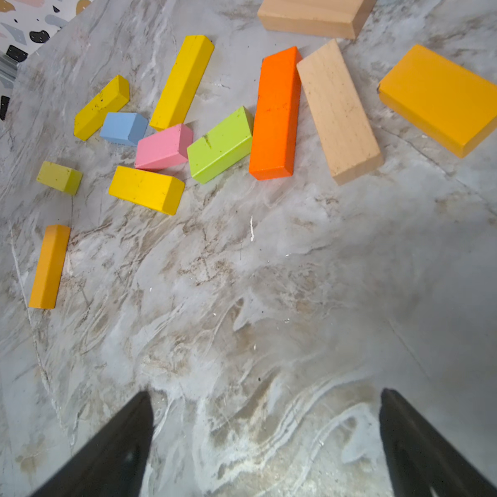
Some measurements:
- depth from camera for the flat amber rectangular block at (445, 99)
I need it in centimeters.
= 14.3
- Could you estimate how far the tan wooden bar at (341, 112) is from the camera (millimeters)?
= 170
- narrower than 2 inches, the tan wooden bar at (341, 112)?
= yes
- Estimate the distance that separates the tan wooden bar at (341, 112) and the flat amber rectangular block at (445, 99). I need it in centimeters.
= 5.4
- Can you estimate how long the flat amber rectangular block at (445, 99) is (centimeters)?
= 6.1
